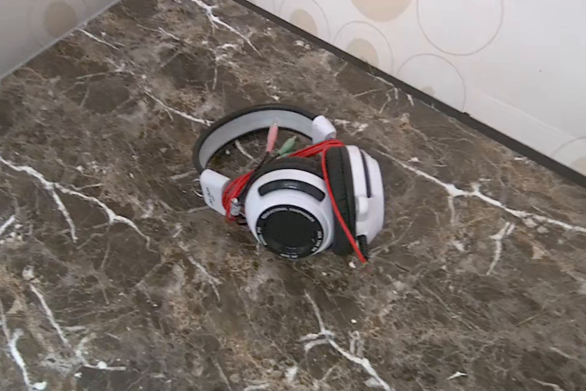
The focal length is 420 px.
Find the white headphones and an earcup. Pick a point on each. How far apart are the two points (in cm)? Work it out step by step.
White headphones: at (305, 199), depth ~ 37.9 cm
Earcup: at (339, 155), depth ~ 39.0 cm
Offset across the image ~ 5.0 cm
Depth offset = 39.0 - 37.9 = 1.1 cm
Straight-line distance = sqrt(offset across the image**2 + depth offset**2) = sqrt(5.0**2 + 1.1**2) = 5.1 cm
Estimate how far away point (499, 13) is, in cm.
46.1
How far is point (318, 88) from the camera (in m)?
0.572
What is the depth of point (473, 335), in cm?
39.7
